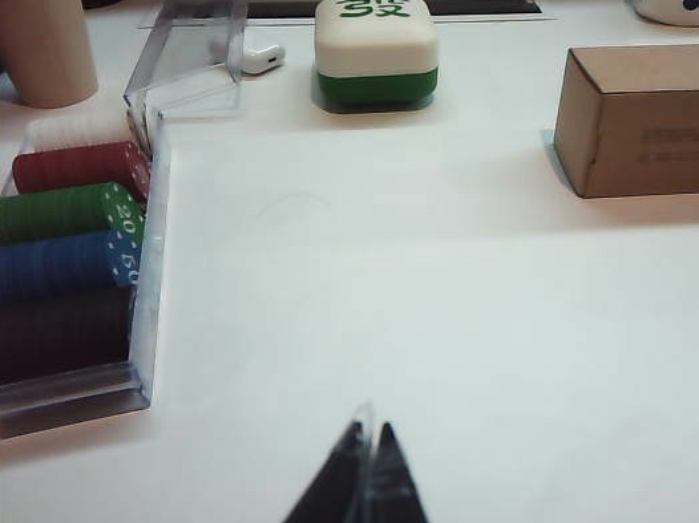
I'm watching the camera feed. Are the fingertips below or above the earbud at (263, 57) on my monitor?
below
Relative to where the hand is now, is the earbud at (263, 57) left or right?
left
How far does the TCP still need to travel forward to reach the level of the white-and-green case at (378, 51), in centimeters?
roughly 34.3 centimeters
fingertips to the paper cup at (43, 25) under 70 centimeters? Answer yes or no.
yes
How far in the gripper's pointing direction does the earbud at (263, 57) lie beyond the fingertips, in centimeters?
roughly 41.1 centimeters
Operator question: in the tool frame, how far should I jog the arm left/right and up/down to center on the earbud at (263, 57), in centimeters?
left: 12.5 centimeters, down: 5.0 centimeters
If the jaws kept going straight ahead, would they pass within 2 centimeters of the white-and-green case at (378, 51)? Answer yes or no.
no
